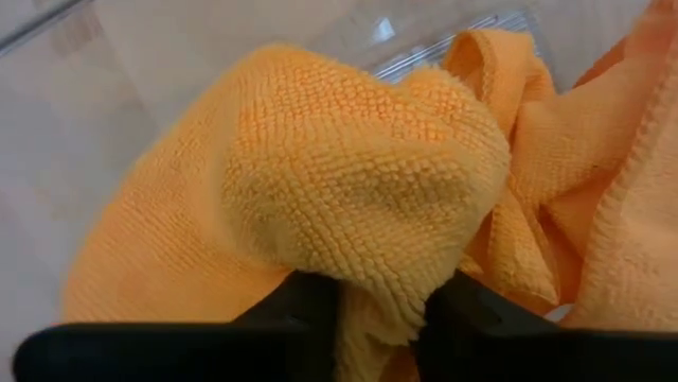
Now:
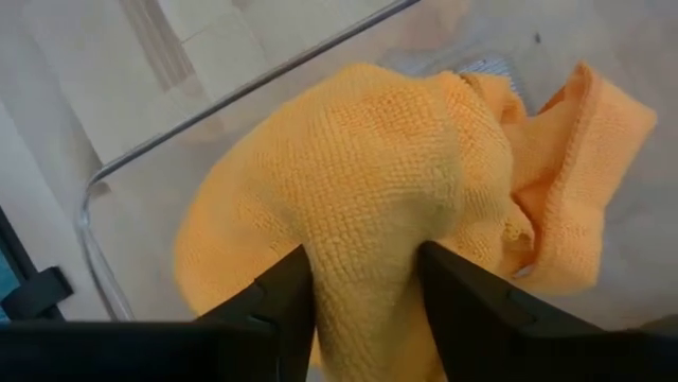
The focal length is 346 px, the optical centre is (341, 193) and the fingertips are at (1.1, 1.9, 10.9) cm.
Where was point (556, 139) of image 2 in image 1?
[610, 121]
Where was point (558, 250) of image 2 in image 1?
[611, 296]
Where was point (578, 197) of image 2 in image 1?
[649, 212]
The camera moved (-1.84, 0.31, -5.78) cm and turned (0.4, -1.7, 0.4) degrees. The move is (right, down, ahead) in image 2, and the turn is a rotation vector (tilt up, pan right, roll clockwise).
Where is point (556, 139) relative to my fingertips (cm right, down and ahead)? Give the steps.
Same point in image 1: (610, 121)
Lens distortion: small
With the camera's turn undone = (610, 121) rotated by (-0.4, 1.7, -0.4) degrees = (626, 120)
Shift in x = 626 - 556 = 70 px
Pixels from centre = 626 - 341 = 285 px
Depth = (focal length * move right - pixels from centre * move ahead) / shift = (346 * (-1.84) - 285 * (-5.78)) / 70 = (-636.64 - (-1647.3)) / 70 = 1010.66 / 70 = 14.4 cm
Right of the camera = (x - centre x) * depth / focal length = (556 - 341) * 14.4 / 346 = 8.9 cm
Down from the camera = (y - centre y) * depth / focal length = (139 - 193) * 14.4 / 346 = -2.2 cm
From the fingertips = (right, down, depth) - fingertips = (8.9, -2.2, 14.4) - (1.1, 1.9, 10.9) = (7.8, -4.1, 3.5) cm
Between the fingers? no
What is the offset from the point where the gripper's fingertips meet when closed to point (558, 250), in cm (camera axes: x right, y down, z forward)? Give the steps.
Same point in image 1: (611, 296)
Lens distortion: small
With the camera's turn undone = (611, 296) rotated by (-0.4, 1.7, -0.4) degrees = (629, 299)
Shift in x = 629 - 558 = 71 px
Pixels from centre = 629 - 341 = 288 px
Depth = (focal length * move right - pixels from centre * move ahead) / shift = (346 * (-1.84) - 288 * (-5.78)) / 71 = (-636.64 - (-1664.64)) / 71 = 1028 / 71 = 14.5 cm
Right of the camera = (x - centre x) * depth / focal length = (558 - 341) * 14.5 / 346 = 9.1 cm
Down from the camera = (y - centre y) * depth / focal length = (250 - 193) * 14.5 / 346 = 2.4 cm
From the fingertips = (right, down, depth) - fingertips = (9.1, 2.4, 14.5) - (1.1, 1.9, 10.9) = (8.0, 0.5, 3.6) cm
Between the fingers? no
